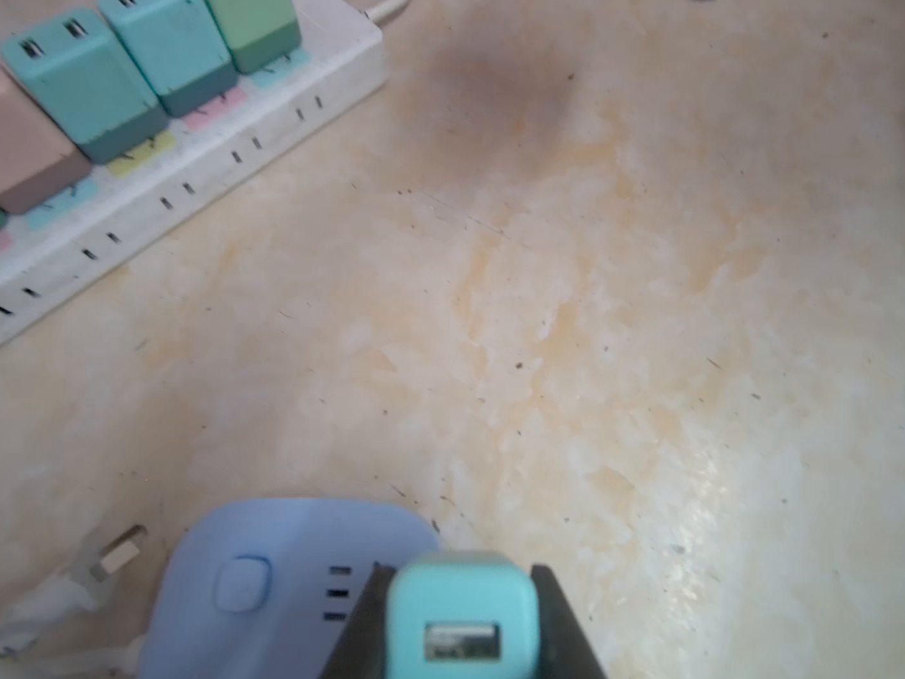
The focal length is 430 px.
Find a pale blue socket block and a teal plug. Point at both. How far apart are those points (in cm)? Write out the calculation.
Pale blue socket block: pixel (251, 632), depth ≈ 13.9 cm
Teal plug: pixel (461, 640), depth ≈ 6.7 cm
Offset in the image plane ≈ 8.0 cm
Depth offset = 13.9 - 6.7 = 7.2 cm
Straight-line distance = √(offset in the image plane² + depth offset²) = √(8.0² + 7.2²) = 10.8 cm
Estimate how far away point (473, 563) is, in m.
0.070
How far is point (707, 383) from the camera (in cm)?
20.0
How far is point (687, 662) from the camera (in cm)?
16.0
